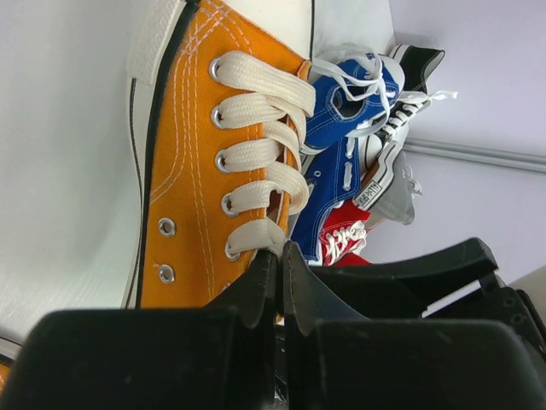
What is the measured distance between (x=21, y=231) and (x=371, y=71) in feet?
1.143

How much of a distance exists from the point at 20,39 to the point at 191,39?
0.388ft

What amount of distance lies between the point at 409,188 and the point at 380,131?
0.104 meters

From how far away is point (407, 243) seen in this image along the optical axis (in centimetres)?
76.7

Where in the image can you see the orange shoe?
(188,171)

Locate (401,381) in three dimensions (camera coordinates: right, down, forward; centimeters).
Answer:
(1.1, 1.6, 3.0)

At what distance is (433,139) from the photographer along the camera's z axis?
0.818 m

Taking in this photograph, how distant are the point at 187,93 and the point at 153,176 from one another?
3.8 centimetres

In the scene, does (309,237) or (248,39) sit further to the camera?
(309,237)

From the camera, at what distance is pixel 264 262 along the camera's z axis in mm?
113

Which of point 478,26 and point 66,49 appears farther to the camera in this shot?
point 478,26

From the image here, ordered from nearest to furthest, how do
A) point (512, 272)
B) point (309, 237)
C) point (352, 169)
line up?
point (309, 237) → point (352, 169) → point (512, 272)

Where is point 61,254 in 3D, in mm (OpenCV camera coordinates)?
(-144, 32, 221)

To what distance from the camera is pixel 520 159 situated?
72.8cm

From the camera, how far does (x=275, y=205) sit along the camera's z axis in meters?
0.142

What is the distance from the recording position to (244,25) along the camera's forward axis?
128mm

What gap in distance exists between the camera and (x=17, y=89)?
181 mm

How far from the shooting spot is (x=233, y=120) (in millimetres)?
131
